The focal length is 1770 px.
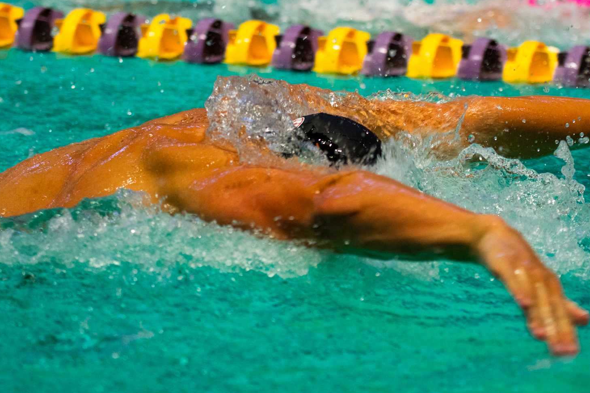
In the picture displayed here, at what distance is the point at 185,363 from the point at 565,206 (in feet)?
4.82

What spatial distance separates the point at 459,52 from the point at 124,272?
3975 millimetres

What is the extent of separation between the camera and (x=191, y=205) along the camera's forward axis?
3715mm

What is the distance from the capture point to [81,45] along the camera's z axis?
27.8 feet

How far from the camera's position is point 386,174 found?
399 centimetres

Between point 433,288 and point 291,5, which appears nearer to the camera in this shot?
point 433,288

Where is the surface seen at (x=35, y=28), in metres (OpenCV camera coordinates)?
(-1.25, -0.81, 8.56)

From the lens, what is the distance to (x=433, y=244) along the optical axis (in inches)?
117

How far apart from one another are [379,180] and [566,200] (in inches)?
70.1

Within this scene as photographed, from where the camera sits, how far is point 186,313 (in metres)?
4.05

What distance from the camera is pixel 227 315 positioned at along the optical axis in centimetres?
407

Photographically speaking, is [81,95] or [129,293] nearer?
[129,293]

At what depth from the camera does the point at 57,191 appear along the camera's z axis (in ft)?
14.2

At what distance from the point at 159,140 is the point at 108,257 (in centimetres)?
44

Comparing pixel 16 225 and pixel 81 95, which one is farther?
pixel 81 95

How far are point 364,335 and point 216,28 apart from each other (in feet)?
15.3

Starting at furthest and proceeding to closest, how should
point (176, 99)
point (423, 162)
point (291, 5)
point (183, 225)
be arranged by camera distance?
point (291, 5) > point (176, 99) > point (423, 162) > point (183, 225)

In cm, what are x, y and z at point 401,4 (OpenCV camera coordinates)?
(59, -106, 980)

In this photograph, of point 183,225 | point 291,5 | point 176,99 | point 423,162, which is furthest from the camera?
point 291,5

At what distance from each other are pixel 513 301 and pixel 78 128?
114 inches

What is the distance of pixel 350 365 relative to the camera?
366cm

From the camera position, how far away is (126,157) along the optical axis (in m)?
4.08

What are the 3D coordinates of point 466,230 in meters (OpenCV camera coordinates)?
(0.28, 0.05, 2.85)
